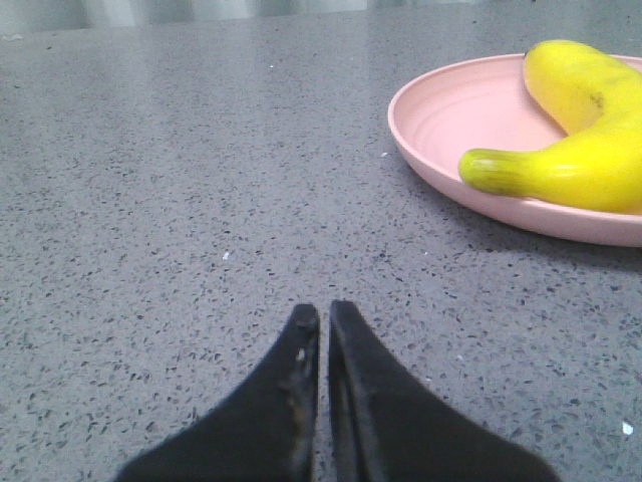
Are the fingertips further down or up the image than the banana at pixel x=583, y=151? The fingertips are further down in the image.
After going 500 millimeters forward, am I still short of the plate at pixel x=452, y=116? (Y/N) N.
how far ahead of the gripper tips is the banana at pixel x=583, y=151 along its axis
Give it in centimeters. Close to 8.7 centimeters.
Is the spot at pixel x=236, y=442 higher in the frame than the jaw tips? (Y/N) N.
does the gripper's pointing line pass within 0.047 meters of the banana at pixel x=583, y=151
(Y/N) N.
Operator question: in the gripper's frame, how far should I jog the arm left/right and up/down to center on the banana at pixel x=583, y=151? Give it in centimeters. The gripper should go 10.1 centimeters right and 3.0 centimeters up.
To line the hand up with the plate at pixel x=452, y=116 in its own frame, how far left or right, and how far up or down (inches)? The sideways and vertical offset from the gripper's axis to the plate at pixel x=452, y=116 is 3.4 inches right and 0.9 inches up.
